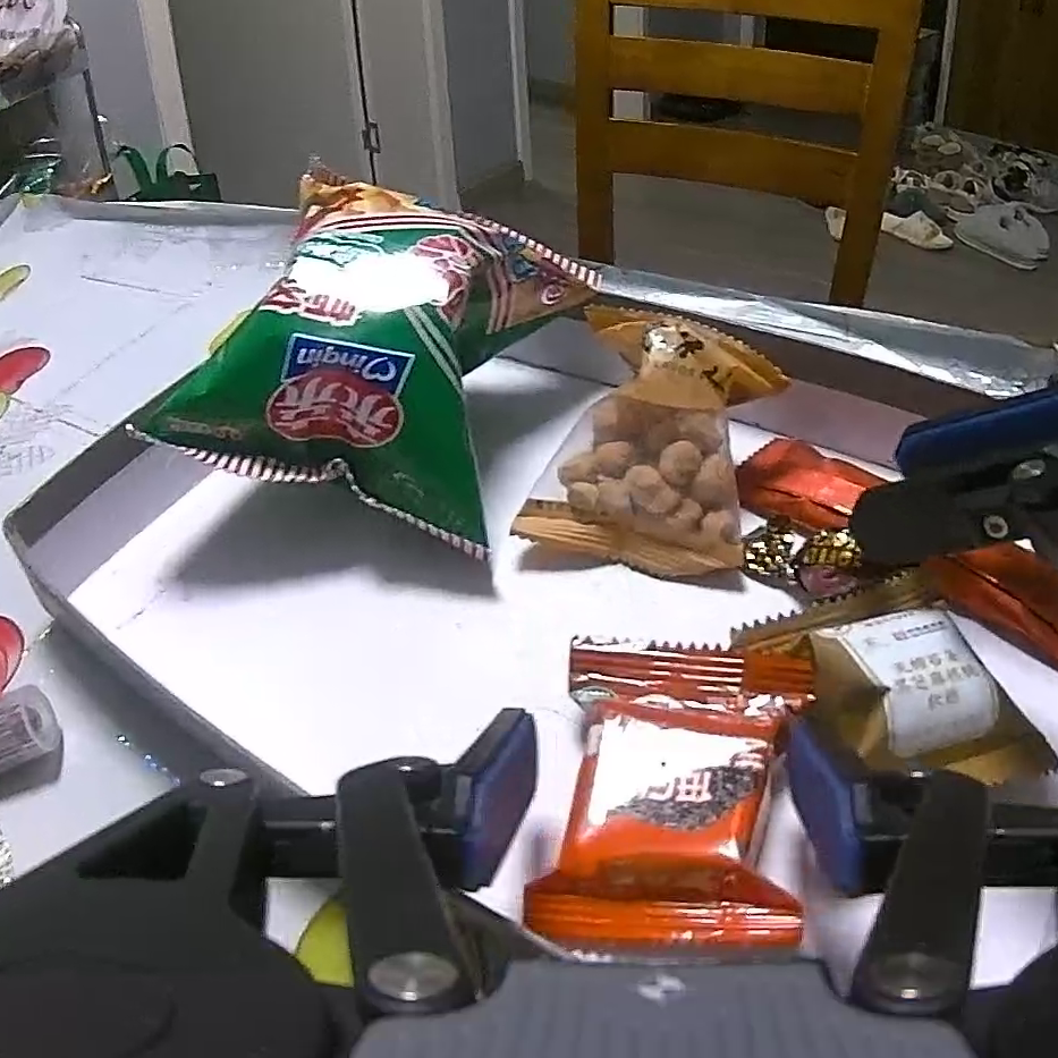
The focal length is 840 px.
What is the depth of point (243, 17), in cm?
206.2
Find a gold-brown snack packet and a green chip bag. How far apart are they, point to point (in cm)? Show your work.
Gold-brown snack packet: pixel (638, 489), depth ~ 23.1 cm
Green chip bag: pixel (336, 381), depth ~ 21.7 cm
Gap in the image plane ~ 8.8 cm
Depth gap = 23.1 - 21.7 = 1.4 cm
Distance = sqrt(gap in the image plane**2 + depth gap**2) = sqrt(8.8**2 + 1.4**2) = 8.9 cm
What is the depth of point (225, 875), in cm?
6.8
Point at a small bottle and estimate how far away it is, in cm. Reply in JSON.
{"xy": [15, 729], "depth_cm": 17.5}
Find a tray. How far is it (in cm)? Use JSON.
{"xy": [304, 637], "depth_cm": 22.1}
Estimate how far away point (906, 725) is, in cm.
16.6
